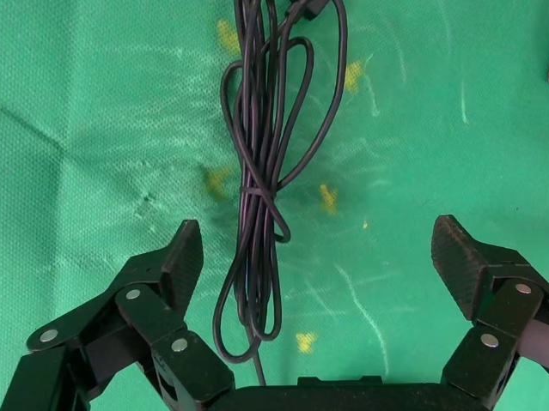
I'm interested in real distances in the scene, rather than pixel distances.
The straight-line distance between the point at (468,183) and the point at (368,393) is 7 inches.
The z-distance from the camera to the point at (201,160) is 6 inches.
Of the point at (362,64) and the point at (468,183), the one nearer the lens is the point at (362,64).
In this image, the point at (419,120) is behind the point at (44,87) by roughly 2 inches.
